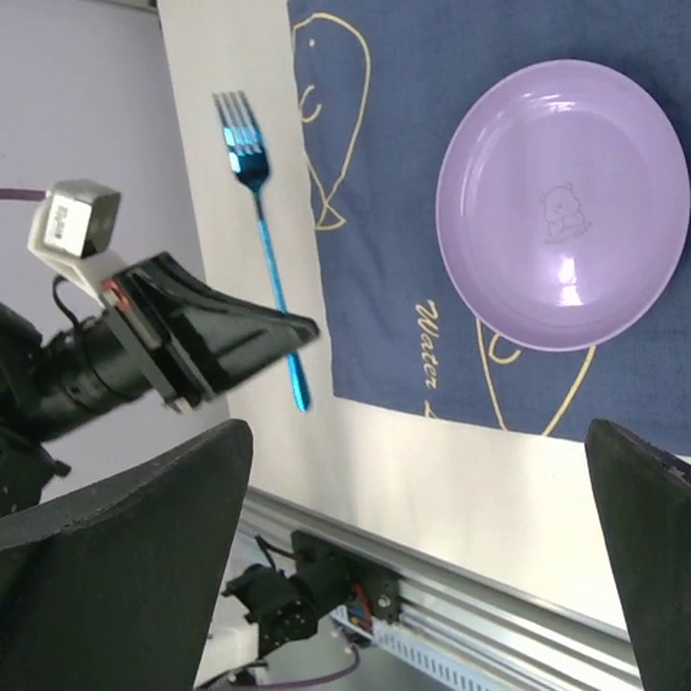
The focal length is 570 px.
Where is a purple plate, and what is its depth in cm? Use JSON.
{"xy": [565, 200], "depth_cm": 41.1}
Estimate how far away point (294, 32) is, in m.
0.564
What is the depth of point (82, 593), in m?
0.076
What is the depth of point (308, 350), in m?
0.666
